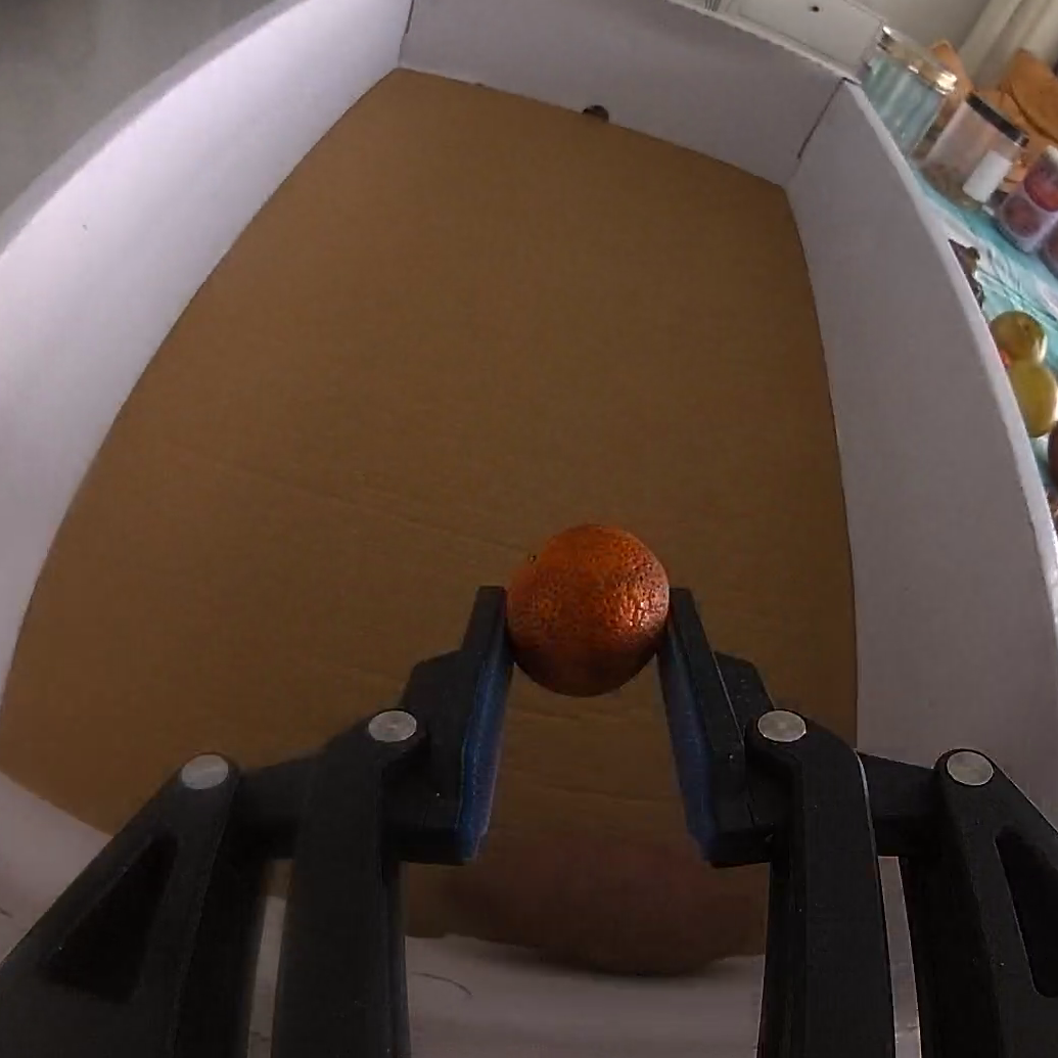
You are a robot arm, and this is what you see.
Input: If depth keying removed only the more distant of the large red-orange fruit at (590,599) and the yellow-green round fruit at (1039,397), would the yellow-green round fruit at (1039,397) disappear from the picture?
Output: yes
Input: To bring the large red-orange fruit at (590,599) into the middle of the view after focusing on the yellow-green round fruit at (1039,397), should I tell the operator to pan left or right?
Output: left
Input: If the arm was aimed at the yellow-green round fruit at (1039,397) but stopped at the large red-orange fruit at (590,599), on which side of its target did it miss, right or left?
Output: left
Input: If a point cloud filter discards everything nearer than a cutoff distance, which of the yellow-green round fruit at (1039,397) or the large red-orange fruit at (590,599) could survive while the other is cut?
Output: the yellow-green round fruit
